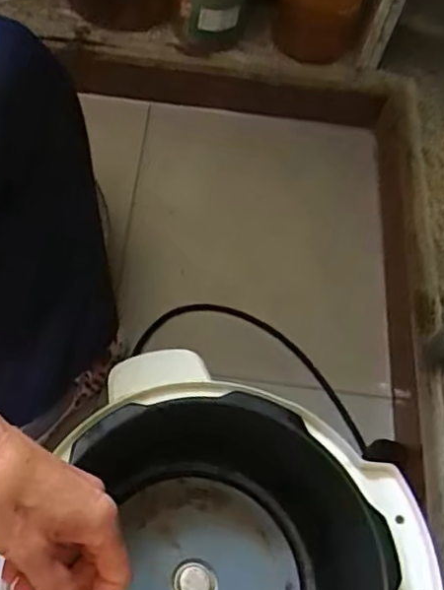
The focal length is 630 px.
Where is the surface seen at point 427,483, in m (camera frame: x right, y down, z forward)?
(0.193, 0.178, 0.616)

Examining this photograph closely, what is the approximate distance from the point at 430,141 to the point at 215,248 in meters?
0.307

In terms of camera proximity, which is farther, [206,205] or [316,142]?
[316,142]

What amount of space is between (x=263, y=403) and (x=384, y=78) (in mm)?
581

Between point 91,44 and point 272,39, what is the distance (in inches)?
9.92

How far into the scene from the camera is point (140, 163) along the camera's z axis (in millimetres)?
829

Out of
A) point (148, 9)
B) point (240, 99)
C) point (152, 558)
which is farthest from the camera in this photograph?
point (240, 99)

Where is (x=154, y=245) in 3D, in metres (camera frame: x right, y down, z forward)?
(-0.092, -0.067, 0.837)

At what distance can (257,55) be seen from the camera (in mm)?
857

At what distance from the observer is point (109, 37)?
84.8cm

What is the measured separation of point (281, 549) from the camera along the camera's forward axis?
1.810ft

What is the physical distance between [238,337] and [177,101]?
1.270 feet

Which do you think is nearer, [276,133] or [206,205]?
[206,205]

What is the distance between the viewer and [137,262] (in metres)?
0.843

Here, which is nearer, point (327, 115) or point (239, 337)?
point (239, 337)

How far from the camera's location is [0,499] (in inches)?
11.59

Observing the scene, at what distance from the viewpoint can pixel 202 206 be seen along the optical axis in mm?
836

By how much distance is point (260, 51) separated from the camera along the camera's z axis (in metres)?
0.851

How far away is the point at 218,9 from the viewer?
80.3 centimetres

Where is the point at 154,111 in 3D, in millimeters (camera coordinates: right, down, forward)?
(-97, -262, 883)

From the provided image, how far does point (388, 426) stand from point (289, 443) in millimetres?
227

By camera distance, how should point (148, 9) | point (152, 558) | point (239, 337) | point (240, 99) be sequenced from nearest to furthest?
point (152, 558), point (239, 337), point (148, 9), point (240, 99)

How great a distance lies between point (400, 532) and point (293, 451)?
0.128 meters
